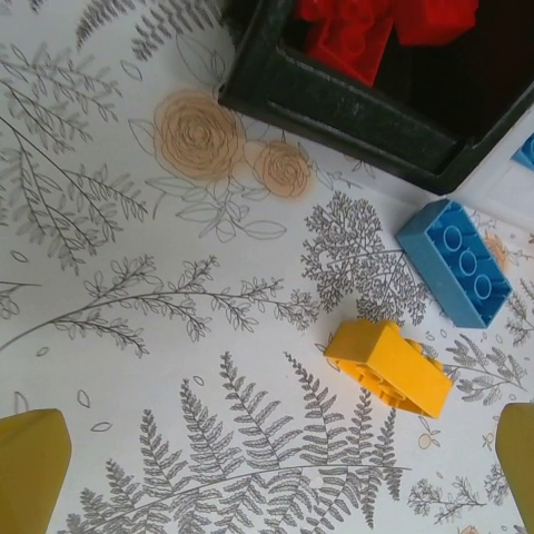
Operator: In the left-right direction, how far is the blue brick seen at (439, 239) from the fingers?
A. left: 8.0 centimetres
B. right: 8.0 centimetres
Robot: B.
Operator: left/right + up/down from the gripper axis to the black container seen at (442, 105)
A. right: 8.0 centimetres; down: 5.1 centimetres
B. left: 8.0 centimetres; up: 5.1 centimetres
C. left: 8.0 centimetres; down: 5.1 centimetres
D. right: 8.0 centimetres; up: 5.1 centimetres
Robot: D.
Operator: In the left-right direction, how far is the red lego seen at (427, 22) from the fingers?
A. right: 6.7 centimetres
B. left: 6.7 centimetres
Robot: A.
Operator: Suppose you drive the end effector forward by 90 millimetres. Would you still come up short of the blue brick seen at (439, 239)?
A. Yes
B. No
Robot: A.
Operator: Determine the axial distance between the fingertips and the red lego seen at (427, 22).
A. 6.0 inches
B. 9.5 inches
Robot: A.
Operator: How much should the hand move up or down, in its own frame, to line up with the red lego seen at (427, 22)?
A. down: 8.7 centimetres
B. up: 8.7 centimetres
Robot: B.
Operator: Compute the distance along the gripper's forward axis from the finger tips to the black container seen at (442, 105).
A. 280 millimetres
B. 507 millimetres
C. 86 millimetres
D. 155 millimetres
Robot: D.
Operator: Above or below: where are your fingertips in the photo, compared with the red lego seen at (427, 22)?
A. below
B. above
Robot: A.
